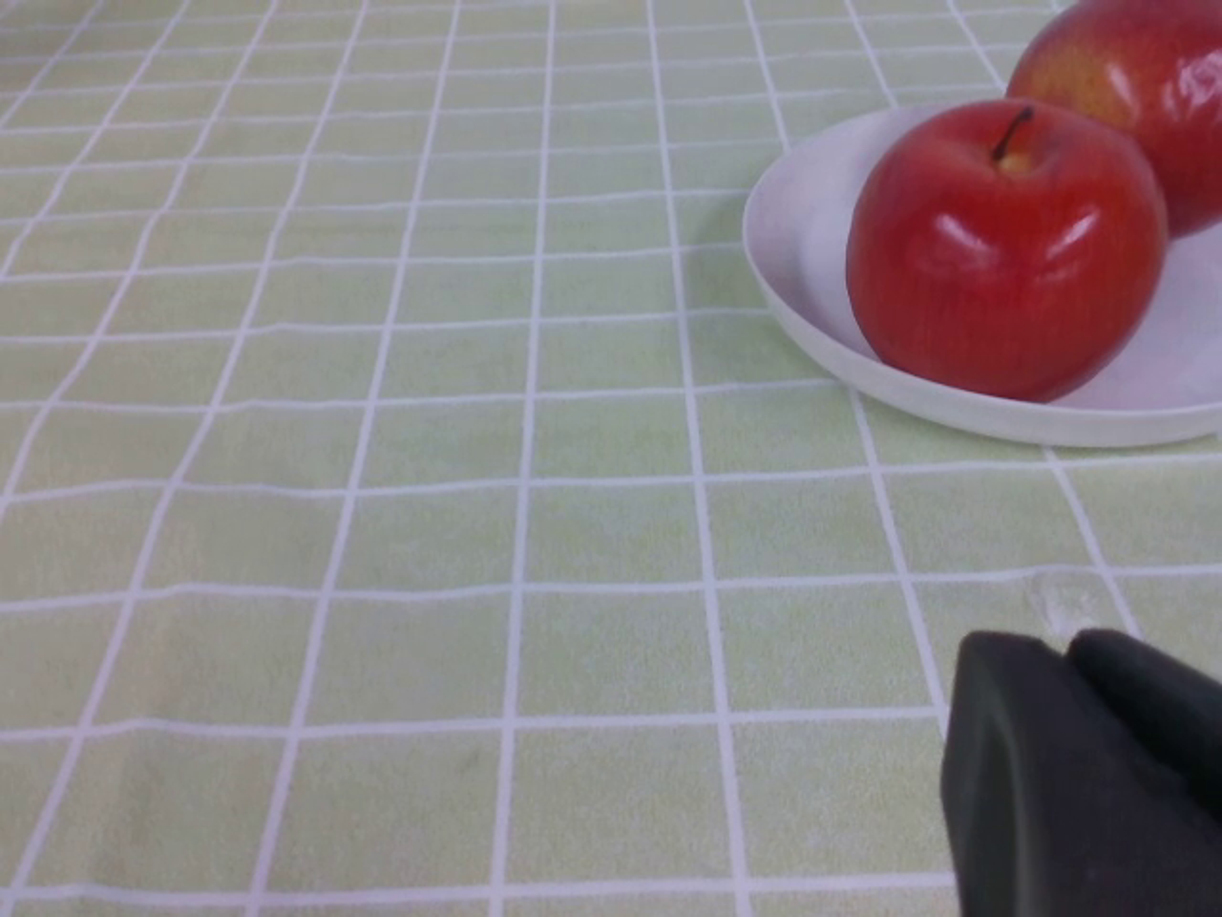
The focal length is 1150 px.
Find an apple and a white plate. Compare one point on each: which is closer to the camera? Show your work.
Apple: pixel (1007, 230), depth ≈ 28.3 cm
White plate: pixel (1156, 392), depth ≈ 32.9 cm
Comparison: 28.3 < 32.9
Closer to the camera: apple
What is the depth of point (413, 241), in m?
0.42
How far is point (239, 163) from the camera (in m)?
0.47
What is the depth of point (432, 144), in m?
0.48
